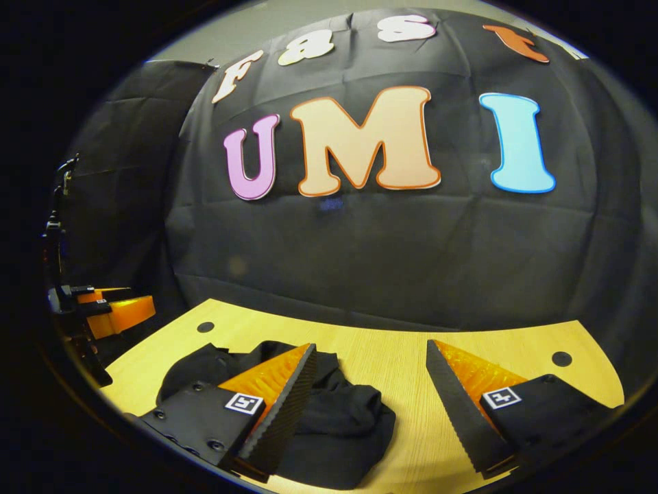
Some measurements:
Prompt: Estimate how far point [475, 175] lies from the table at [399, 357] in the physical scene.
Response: Approximately 48 centimeters.

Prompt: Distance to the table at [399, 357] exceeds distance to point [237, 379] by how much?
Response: The gap is 26 centimeters.

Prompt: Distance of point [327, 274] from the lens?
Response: I'd say 64 centimeters.

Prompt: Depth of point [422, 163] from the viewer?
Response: Point [422, 163] sits about 47 centimeters away.

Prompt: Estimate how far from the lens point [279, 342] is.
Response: It's about 41 centimeters away.

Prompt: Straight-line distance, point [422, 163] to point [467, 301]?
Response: It comes to 41 centimeters.

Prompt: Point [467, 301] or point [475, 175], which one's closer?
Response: Closer: point [475, 175]

